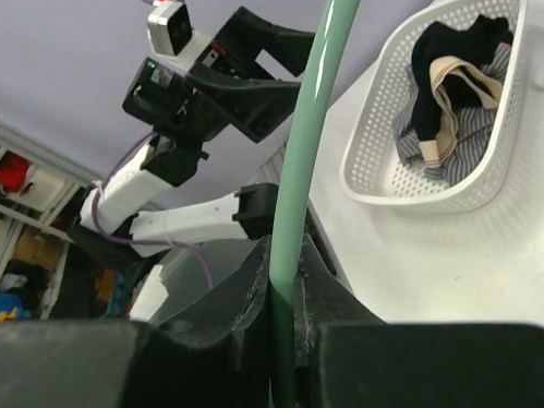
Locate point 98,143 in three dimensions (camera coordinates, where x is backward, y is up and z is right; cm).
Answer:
(-85.1, 11.8, -33.4)

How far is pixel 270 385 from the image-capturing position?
9.0 cm

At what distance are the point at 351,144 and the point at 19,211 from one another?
2.292 meters

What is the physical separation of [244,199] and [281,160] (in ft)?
0.953

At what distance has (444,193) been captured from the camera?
0.477 meters

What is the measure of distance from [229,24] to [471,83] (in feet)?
0.972

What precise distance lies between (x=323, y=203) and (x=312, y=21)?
1.159 ft

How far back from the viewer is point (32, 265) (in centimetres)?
237.6

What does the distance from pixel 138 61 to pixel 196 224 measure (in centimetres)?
31.9

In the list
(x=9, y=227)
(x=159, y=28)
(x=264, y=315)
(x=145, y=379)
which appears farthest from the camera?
(x=9, y=227)

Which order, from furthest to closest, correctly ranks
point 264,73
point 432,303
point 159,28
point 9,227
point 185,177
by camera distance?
point 9,227 → point 185,177 → point 432,303 → point 264,73 → point 159,28

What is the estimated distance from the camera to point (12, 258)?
7.682 ft

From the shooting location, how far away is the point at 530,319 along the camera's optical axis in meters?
0.433

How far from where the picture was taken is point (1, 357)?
35mm

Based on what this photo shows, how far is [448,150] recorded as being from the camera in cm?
55.3

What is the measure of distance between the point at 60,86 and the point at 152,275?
0.526 meters

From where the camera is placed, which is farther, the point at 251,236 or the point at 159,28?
the point at 251,236

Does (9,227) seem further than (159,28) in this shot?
Yes

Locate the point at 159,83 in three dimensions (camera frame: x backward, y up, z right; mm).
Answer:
(-478, 133, -123)

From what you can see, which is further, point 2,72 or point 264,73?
point 2,72

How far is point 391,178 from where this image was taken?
0.663 metres

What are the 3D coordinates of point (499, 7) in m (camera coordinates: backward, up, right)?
(-0.581, 0.282, 0.327)

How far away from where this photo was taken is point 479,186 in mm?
480
